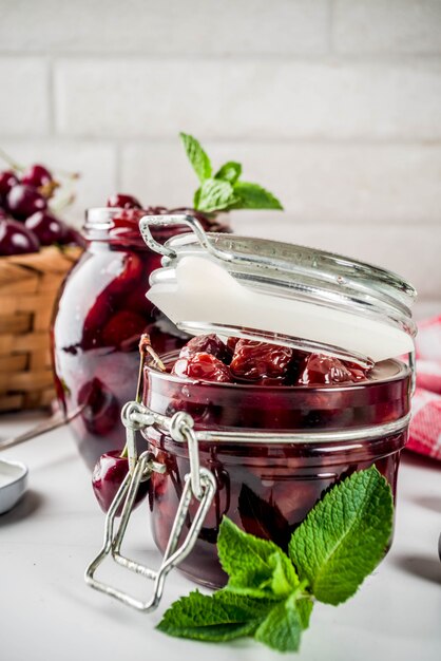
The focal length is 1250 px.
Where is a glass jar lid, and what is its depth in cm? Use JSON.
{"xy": [279, 294], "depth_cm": 43.9}
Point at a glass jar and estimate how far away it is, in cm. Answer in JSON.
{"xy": [261, 421], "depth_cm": 43.3}
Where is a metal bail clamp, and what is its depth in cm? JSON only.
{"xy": [127, 496], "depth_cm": 46.6}
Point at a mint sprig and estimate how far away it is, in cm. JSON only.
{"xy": [295, 575], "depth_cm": 42.9}
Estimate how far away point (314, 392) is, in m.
0.433
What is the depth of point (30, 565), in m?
0.484
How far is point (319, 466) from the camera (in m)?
0.440
